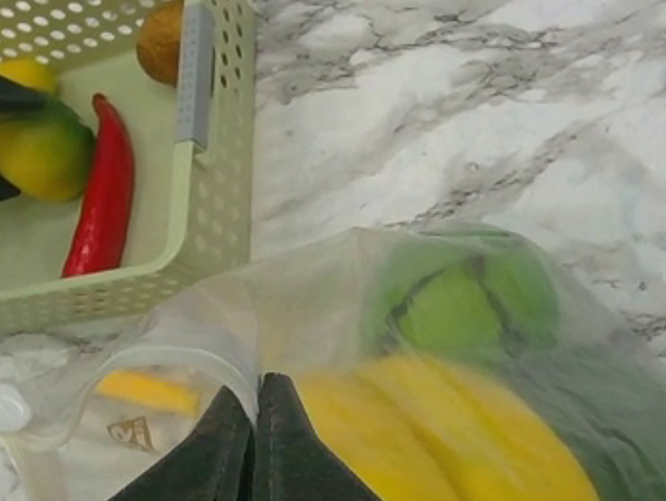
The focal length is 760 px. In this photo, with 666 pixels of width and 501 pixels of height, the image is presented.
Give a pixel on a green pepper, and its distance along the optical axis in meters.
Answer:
(461, 300), 0.338 meters

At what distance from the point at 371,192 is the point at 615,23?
146 mm

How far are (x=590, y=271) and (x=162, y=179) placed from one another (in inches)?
10.27

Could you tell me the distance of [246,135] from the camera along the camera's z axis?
446 mm

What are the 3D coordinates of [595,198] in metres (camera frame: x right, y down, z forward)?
(0.123, -0.024, 0.361)

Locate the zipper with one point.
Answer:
(164, 354)

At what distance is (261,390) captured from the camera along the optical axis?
130mm

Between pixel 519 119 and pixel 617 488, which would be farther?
pixel 519 119

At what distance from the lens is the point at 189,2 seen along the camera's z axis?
0.393 m

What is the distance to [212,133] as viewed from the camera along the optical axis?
0.396 m

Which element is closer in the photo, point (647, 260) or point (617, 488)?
point (617, 488)

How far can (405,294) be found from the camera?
352 mm

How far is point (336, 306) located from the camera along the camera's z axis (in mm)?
377

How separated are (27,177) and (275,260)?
16.9cm

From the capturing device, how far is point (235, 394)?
12.8 cm

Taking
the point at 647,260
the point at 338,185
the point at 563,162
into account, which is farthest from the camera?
the point at 338,185

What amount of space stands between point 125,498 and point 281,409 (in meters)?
0.039

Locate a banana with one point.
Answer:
(442, 434)

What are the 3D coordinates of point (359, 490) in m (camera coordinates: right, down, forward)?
(0.003, 0.028, 0.087)

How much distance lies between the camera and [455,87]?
411 mm
